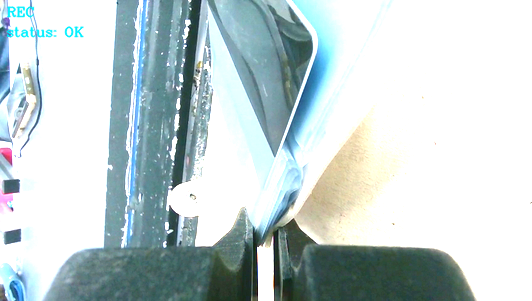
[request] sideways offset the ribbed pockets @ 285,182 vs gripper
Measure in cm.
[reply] Maybe 0.6 cm to the right.
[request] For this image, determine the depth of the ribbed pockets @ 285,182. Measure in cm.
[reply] Maybe 8.5 cm.
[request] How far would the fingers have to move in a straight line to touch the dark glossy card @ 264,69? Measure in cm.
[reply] About 8.2 cm straight-line.
